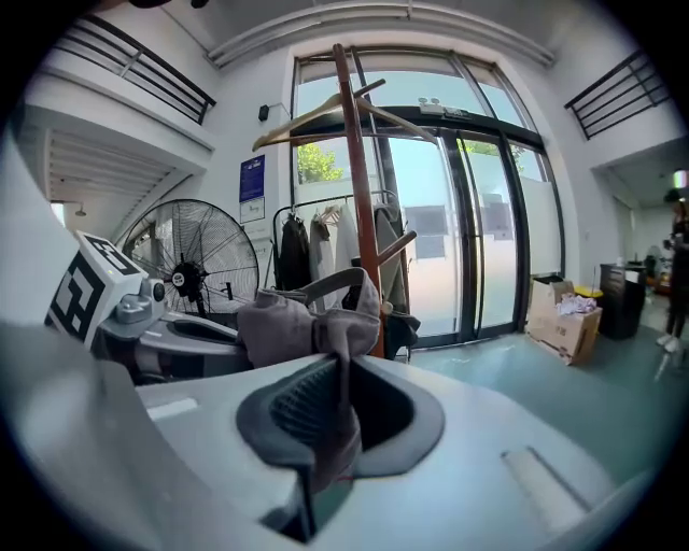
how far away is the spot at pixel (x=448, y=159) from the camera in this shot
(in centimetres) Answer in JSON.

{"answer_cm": 133.7}

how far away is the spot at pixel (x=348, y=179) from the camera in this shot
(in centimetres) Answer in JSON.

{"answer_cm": 149.7}

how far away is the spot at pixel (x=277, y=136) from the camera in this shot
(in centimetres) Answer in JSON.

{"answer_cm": 27.6}

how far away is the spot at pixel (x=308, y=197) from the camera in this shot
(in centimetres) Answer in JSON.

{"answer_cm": 153.4}

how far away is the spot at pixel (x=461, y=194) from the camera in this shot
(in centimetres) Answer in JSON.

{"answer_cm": 136.5}

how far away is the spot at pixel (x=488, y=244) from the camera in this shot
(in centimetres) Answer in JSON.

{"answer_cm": 140.1}

